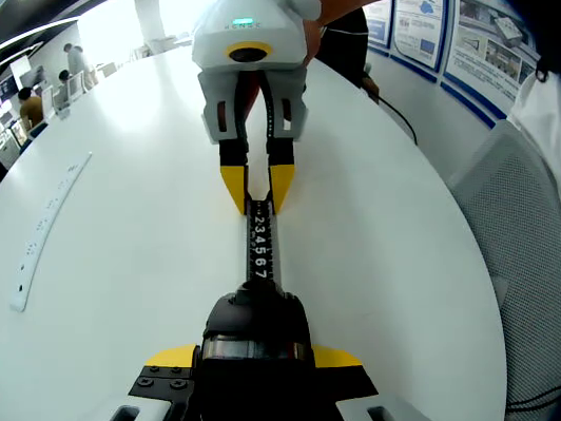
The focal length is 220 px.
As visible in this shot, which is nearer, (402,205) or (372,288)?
(372,288)

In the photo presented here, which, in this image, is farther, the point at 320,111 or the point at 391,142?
the point at 320,111

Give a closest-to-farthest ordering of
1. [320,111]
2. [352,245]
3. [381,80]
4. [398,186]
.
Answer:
[352,245]
[398,186]
[320,111]
[381,80]

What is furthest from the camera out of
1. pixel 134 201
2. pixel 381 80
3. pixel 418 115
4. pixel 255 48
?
pixel 381 80

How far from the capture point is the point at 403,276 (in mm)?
174

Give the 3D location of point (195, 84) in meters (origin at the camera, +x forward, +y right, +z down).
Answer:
(0.483, -0.208, -0.331)

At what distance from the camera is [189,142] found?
0.29 m

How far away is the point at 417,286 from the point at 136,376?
0.25m

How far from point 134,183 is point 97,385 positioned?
0.766 feet

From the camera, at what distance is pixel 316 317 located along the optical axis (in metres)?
0.15

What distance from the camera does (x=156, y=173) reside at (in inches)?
9.78

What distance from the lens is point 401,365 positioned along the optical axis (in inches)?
4.87

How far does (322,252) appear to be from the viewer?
186 mm

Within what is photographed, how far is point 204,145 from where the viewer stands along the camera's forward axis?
0.29 m

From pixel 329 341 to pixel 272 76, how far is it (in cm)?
20.8

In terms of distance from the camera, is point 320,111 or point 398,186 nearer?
point 398,186

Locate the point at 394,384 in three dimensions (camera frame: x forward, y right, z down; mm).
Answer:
(114, 91, 126)

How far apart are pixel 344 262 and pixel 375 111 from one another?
36.6 cm

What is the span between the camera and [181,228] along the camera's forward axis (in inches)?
7.72

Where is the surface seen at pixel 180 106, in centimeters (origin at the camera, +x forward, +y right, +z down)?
(38.9, -19.6, -21.9)

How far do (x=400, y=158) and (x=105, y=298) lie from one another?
0.40m

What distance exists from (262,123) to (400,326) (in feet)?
1.03

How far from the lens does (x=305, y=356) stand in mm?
67
